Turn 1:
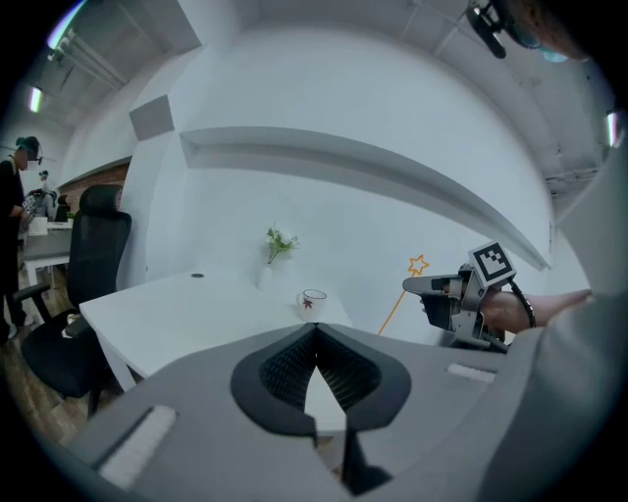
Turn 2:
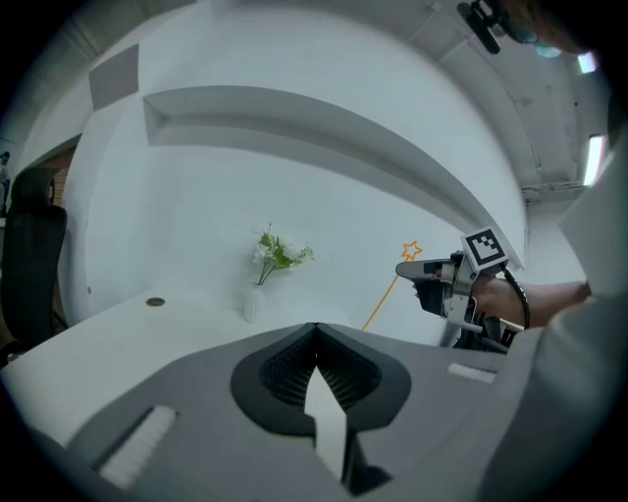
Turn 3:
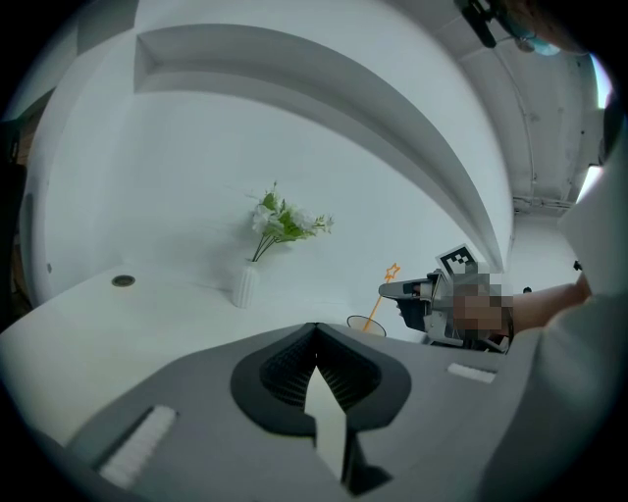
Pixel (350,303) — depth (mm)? 548
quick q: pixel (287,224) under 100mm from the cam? no
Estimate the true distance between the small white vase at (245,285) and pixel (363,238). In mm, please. 397
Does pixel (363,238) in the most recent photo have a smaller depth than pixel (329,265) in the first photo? yes
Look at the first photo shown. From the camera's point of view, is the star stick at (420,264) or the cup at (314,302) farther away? star stick
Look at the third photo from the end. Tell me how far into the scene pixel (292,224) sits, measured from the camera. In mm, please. 681
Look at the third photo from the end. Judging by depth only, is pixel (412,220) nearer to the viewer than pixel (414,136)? no
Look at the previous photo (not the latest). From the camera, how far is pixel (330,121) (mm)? 413
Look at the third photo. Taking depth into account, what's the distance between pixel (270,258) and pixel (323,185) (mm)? 264
